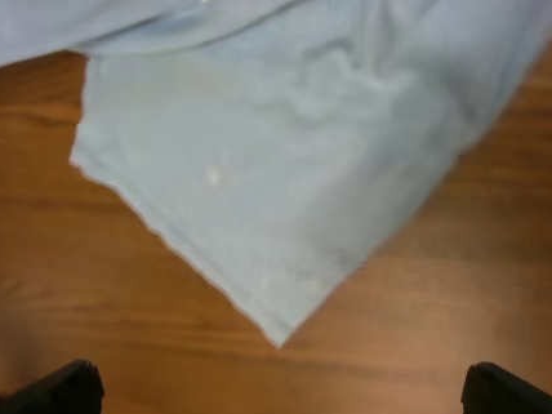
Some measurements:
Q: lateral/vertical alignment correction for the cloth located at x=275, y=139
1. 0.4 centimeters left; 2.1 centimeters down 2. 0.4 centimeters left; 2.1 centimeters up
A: 2
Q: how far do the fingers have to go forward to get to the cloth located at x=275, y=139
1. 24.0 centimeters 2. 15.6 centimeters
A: 2
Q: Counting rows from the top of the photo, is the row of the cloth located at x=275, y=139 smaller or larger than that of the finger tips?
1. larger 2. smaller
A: 2
